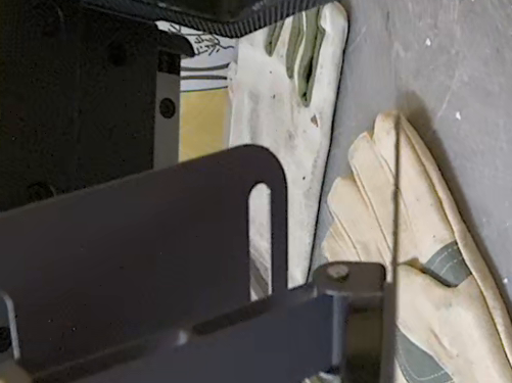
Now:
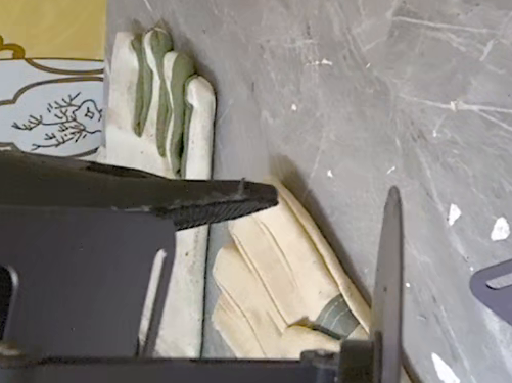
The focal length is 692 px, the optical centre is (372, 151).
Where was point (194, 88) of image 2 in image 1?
[328, 12]
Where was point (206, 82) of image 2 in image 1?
[341, 7]
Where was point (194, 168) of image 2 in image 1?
[320, 93]
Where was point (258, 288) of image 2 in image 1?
[371, 222]
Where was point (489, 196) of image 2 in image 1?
out of view
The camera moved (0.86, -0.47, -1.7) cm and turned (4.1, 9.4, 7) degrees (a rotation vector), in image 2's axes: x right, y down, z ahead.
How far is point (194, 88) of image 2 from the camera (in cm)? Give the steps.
Same point in image 1: (328, 12)
Lens distortion: small, but non-square pixels can throw off triangulation
Depth ≈ 50.6 cm
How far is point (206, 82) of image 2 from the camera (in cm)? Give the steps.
Same point in image 1: (341, 7)
Lens distortion: small, but non-square pixels can throw off triangulation
Depth ≈ 51.2 cm
